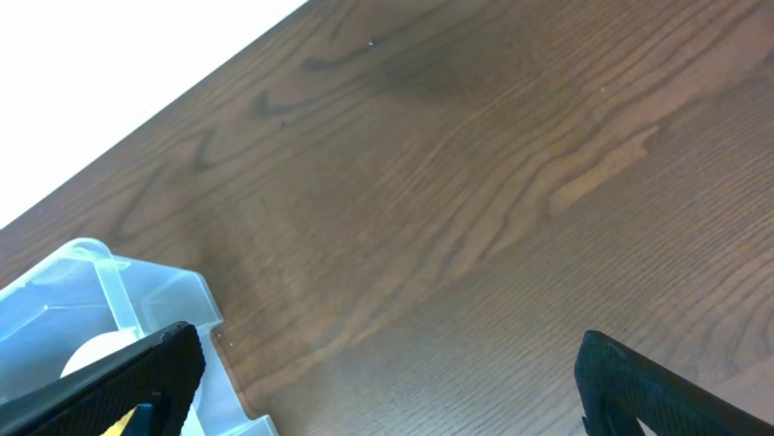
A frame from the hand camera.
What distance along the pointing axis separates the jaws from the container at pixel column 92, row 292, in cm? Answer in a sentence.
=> The container at pixel column 92, row 292 lies ahead of the gripper tips, along the gripper axis, by 22 centimetres.
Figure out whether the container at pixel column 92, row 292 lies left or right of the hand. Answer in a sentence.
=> Relative to the gripper, the container at pixel column 92, row 292 is on the left.
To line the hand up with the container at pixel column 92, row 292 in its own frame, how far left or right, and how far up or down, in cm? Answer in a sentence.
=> To center the container at pixel column 92, row 292 on the tool axis, the gripper moves 27 centimetres to the left and 14 centimetres down.
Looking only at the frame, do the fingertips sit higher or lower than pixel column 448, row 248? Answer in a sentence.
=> In the frame, the fingertips appear lower than pixel column 448, row 248.
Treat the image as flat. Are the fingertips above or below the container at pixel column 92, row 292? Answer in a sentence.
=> The fingertips appear below the container at pixel column 92, row 292 in the image.
